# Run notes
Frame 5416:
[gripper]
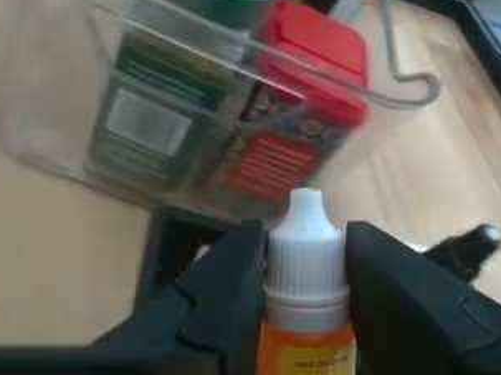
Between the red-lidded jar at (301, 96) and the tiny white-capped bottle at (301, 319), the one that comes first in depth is the tiny white-capped bottle.
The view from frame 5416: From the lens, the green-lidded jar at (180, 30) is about 17.5 cm away.
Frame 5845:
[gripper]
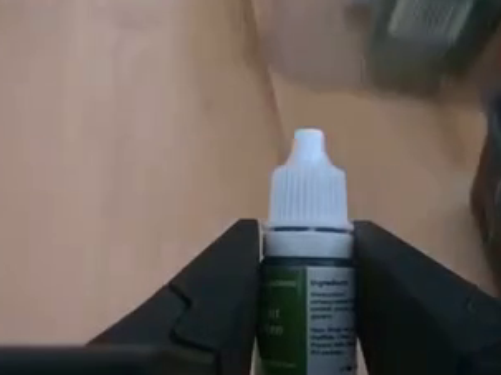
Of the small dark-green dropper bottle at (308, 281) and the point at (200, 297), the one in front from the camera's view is the point at (200, 297).
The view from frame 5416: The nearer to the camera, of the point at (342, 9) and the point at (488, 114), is the point at (342, 9).
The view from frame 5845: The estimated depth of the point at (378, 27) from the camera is 22.4 cm.
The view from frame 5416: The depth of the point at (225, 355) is 6.5 cm.
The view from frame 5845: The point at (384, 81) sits 24.7 cm from the camera.
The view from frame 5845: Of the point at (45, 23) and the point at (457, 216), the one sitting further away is the point at (45, 23).
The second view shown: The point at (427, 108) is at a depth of 25.0 cm.
